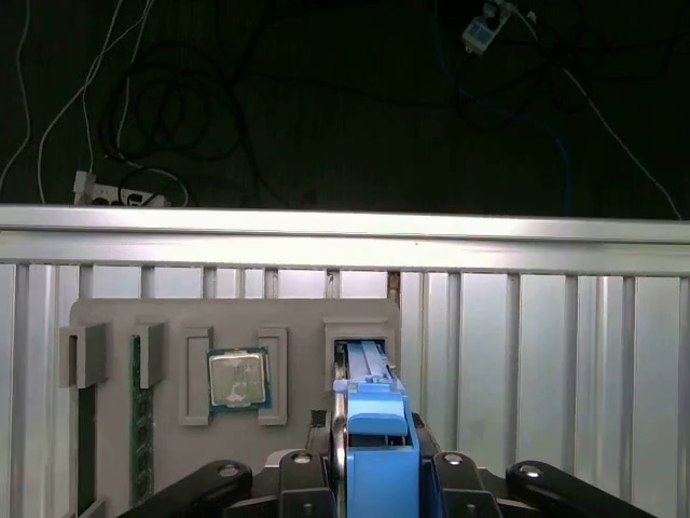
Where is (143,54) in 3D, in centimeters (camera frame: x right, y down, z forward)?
(-52.4, -54.8, 110.0)

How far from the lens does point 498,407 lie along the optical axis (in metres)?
0.280

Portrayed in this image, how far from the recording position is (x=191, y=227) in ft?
0.900

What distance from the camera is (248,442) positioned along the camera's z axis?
10.48 inches

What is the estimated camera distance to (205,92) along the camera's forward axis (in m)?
1.100

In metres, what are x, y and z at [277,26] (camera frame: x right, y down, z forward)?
(-0.175, -0.617, 1.097)

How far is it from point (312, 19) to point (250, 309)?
3.490ft

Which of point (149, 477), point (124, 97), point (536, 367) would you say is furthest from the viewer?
point (124, 97)

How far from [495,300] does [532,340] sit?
3.6 cm

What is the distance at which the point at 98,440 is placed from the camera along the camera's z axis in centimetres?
26.3

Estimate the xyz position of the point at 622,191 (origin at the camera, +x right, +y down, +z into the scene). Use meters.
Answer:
(0.747, -0.197, 1.136)

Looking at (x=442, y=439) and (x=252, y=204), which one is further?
(x=252, y=204)

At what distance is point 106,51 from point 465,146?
0.971m

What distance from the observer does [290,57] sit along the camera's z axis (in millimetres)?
1100

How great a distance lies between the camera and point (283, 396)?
0.258 m

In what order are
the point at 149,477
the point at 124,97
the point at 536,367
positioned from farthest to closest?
the point at 124,97
the point at 536,367
the point at 149,477

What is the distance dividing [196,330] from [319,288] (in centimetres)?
7.9

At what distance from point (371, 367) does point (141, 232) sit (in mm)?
183

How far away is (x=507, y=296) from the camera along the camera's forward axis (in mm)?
282

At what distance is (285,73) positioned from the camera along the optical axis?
43.34 inches

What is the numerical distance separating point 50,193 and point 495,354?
1.211 m

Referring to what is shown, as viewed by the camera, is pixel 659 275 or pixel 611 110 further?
pixel 611 110

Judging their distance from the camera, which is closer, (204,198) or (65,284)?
(65,284)
